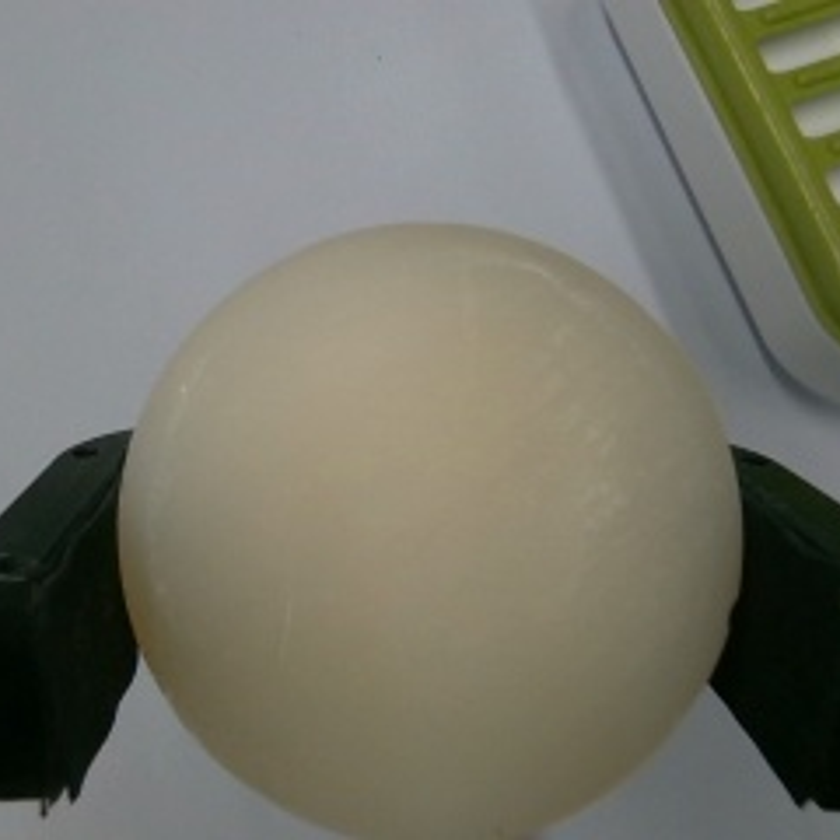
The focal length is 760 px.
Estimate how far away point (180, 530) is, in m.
0.074
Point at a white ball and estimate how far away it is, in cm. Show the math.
Position in the image: (432, 502)
Edge pixels: (120, 532), (740, 532)
Size in the image = 740 - 120 = 620 px
True size ≈ 6.3 cm
Distance from the camera = focal length · true size / size in the image = 760 · 6.3 / 620 = 7.7 cm
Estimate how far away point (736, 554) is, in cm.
7.8
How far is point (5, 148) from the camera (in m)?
0.193
